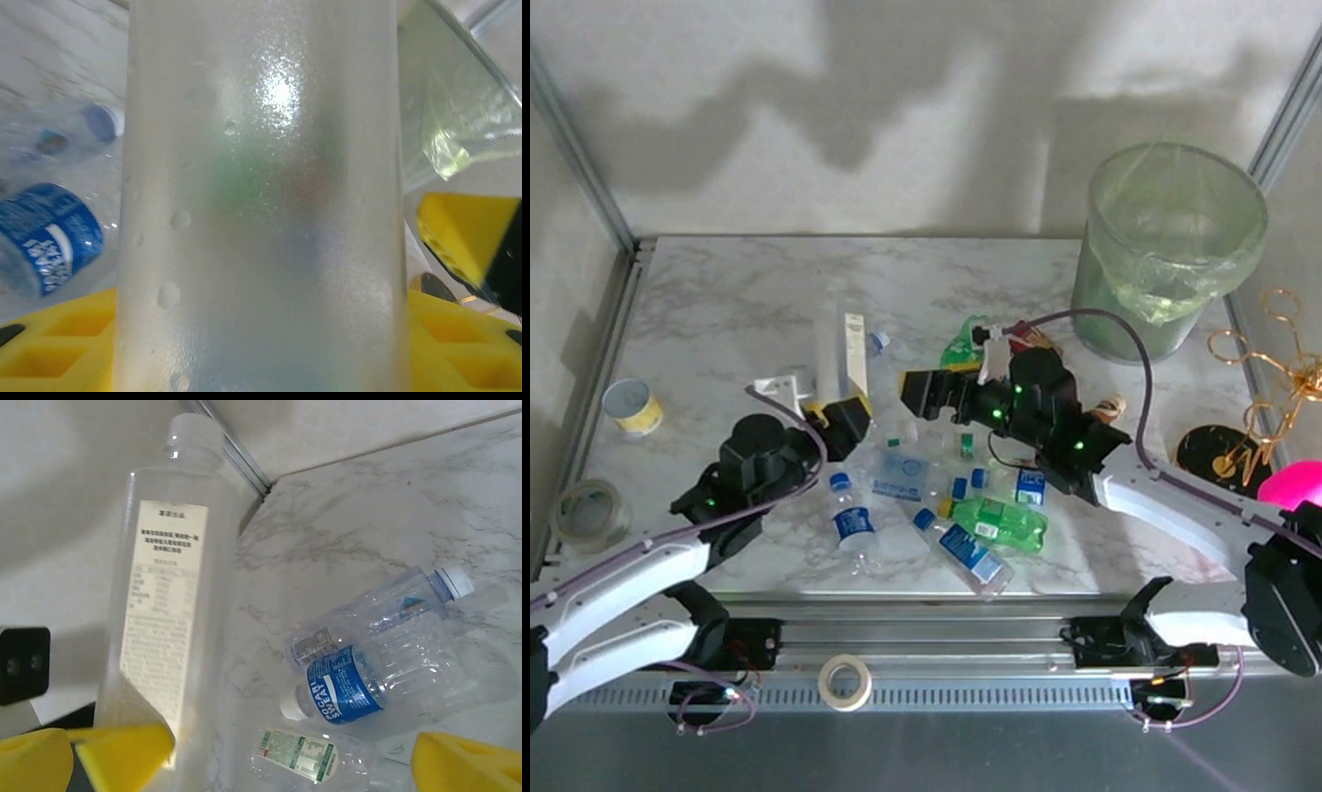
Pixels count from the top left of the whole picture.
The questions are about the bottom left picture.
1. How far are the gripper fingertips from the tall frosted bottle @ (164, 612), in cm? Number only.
8.8
